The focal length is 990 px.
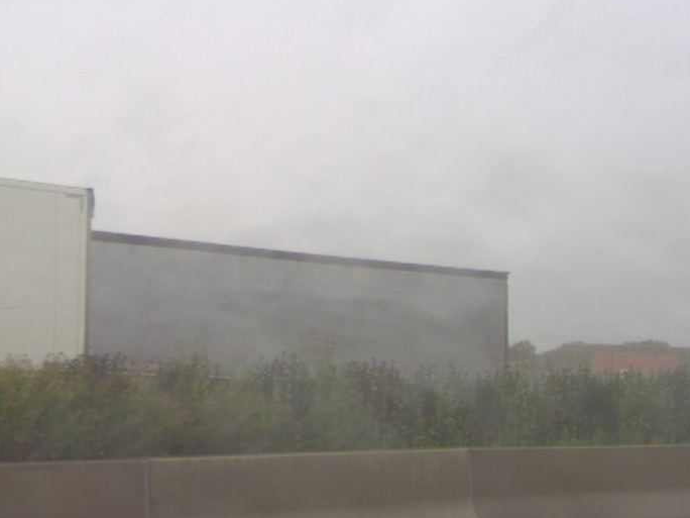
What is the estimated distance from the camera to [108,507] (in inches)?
268

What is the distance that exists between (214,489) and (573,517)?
13.7 feet

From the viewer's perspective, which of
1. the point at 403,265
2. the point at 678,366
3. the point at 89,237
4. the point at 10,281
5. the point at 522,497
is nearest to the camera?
the point at 522,497

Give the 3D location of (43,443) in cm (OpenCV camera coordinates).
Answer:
(-212, 125, 678)

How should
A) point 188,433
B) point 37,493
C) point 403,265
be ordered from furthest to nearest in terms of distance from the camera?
1. point 403,265
2. point 188,433
3. point 37,493

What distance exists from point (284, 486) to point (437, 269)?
63.1ft

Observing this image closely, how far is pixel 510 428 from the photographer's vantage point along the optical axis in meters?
10.5

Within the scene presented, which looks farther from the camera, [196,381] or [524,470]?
[524,470]

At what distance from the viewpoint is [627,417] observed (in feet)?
39.3

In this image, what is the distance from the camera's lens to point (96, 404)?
7231 millimetres

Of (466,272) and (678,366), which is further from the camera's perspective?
(466,272)

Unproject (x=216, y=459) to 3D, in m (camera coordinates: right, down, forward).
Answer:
(-0.98, 1.48, 7.60)

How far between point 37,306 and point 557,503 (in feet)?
26.9

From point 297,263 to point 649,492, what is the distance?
44.0ft

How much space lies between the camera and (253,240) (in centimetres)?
2197

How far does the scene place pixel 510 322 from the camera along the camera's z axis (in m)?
28.6

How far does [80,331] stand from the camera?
15115 millimetres

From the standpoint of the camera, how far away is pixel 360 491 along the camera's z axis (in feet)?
28.3

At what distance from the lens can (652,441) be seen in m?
11.6

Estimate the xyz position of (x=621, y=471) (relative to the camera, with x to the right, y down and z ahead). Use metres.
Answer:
(2.80, 2.13, 11.05)

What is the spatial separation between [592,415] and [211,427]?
5.32m

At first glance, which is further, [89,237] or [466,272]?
[466,272]

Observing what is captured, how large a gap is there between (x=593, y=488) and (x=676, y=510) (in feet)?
3.95
